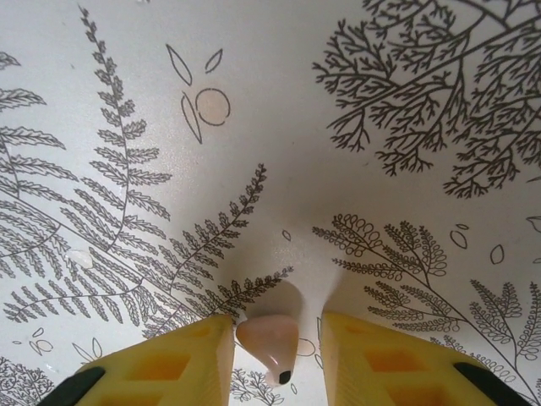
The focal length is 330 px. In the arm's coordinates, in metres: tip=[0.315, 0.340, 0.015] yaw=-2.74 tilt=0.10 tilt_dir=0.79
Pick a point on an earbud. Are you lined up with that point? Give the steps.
Earbud: pixel (269, 337)
Going straight down, the gripper lands at: (277, 328)
Offset right in the image ≈ -0.001 m
Offset up in the image ≈ 0.002 m
Image right, in the arm's axes = (cos(yaw), sin(yaw)) = (cos(-2.74), sin(-2.74)) = (-0.920, -0.391)
Image up, in the arm's axes = (-sin(yaw), cos(yaw)) = (0.391, -0.920)
Move = offset right * image right + offset up * image up = -0.001 * (-0.920, -0.391) + 0.002 * (0.391, -0.920) = (0.002, -0.001) m
New position = tip + move = (0.315, 0.340) + (0.002, -0.001) = (0.317, 0.339) m
Length of the move = sqrt(0.002^2 + (-0.001)^2) = 0.002 m
Lined up (within 0.02 m)? 0.002 < 0.02, so yes
